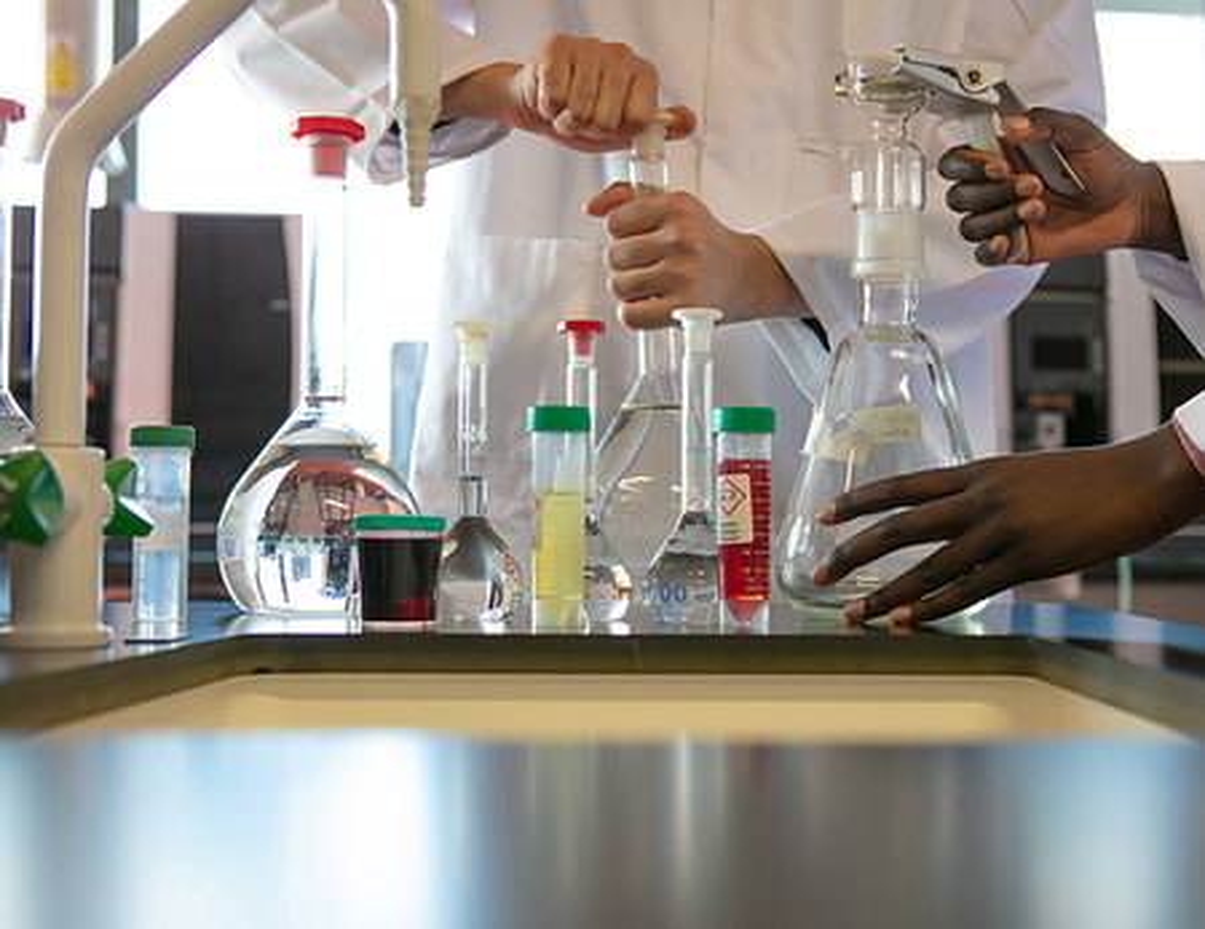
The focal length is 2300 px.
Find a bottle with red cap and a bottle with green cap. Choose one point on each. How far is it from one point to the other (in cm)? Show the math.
Bottle with red cap: at (314, 437), depth ≈ 121.6 cm
Bottle with green cap: at (558, 518), depth ≈ 116.2 cm
Offset in the image plane ≈ 13.6 cm
Depth offset = 121.6 - 116.2 = 5.4 cm
Distance = √(offset in the image plane² + depth offset²) = √(13.6² + 5.4²) = 14.6 cm
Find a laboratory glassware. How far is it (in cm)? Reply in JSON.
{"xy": [874, 357], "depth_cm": 120.8}
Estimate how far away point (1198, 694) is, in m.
0.959
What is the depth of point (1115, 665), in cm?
102.5
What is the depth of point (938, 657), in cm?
109.8
